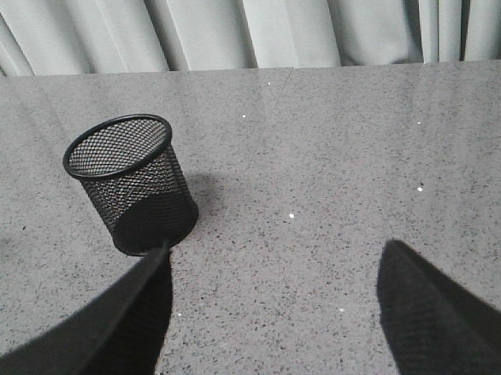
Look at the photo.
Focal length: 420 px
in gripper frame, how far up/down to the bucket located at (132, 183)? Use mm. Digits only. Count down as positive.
63

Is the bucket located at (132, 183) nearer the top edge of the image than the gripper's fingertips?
yes

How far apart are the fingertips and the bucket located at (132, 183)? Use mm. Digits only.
245

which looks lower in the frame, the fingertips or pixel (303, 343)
pixel (303, 343)

